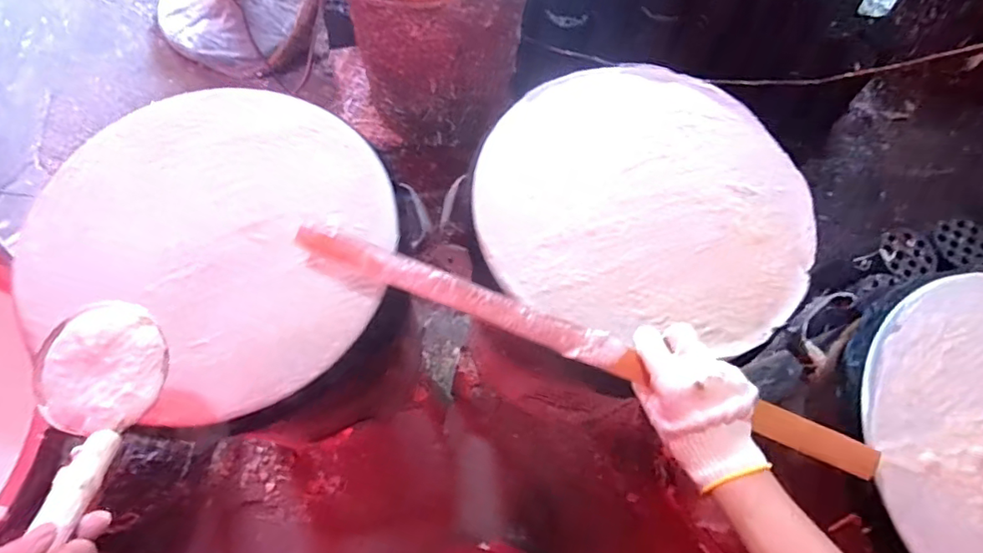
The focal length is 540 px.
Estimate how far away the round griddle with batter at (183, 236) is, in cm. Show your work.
Endpoints: (15, 246), (397, 246)
Physical size ≈ 39.6 cm
Size in the image = 397 - 15 = 382 px
Depth = focal length · physical size / size in the image = 540 · 39.6 / 382 = 56.0 cm
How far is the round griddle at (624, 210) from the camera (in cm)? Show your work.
Endpoints: (471, 210), (814, 210)
Physical size ≈ 38.7 cm
Size in the image = 814 - 471 = 343 px
Depth = focal length · physical size / size in the image = 540 · 38.7 / 343 = 60.9 cm
